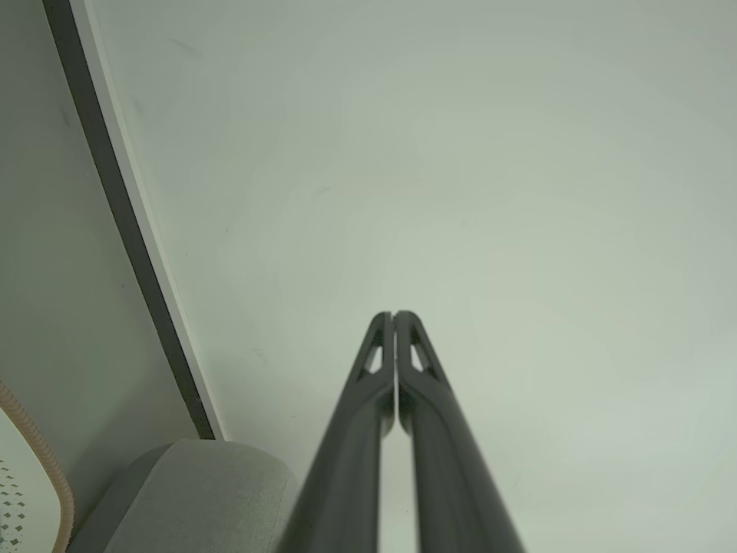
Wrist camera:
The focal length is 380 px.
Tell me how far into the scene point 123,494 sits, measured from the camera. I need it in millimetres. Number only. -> 600
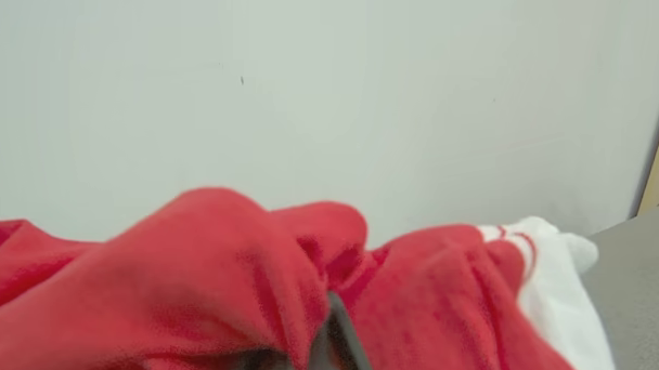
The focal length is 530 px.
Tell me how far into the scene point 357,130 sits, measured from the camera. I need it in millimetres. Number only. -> 822
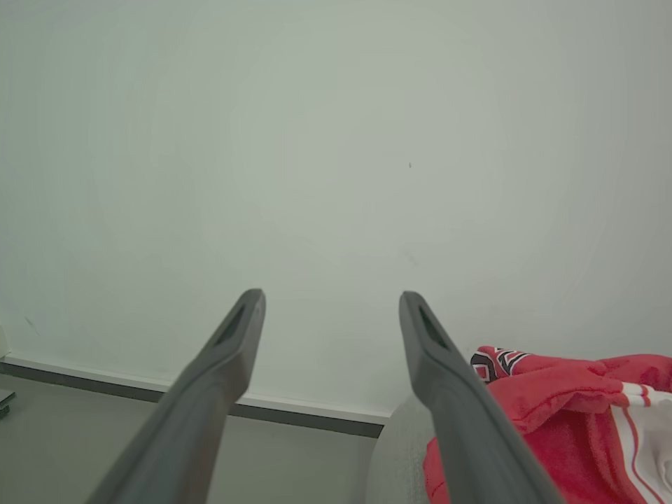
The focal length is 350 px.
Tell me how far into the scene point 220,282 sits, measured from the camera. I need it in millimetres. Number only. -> 705
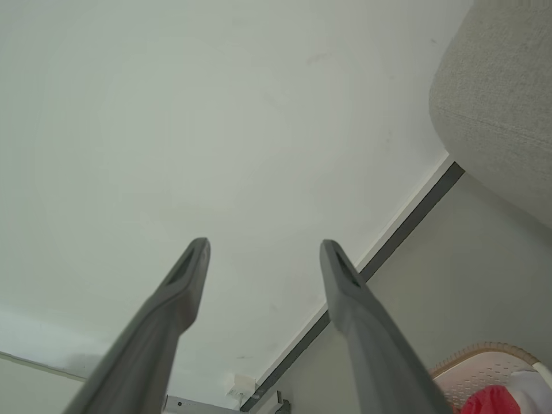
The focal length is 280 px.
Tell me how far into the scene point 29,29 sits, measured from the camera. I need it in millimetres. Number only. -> 502
